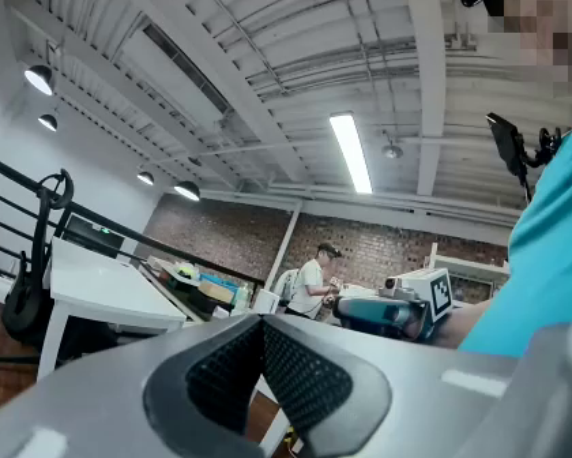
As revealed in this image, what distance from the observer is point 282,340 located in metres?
0.094

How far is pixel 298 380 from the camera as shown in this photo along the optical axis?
0.266ft

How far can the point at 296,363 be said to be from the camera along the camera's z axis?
8.4cm

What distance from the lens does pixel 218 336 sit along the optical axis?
0.271 feet

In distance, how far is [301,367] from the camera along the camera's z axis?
0.081m

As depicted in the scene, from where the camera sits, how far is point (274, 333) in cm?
9.9

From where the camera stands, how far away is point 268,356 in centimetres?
10.1

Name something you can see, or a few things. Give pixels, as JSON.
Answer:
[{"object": "chair", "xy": [34, 271]}]
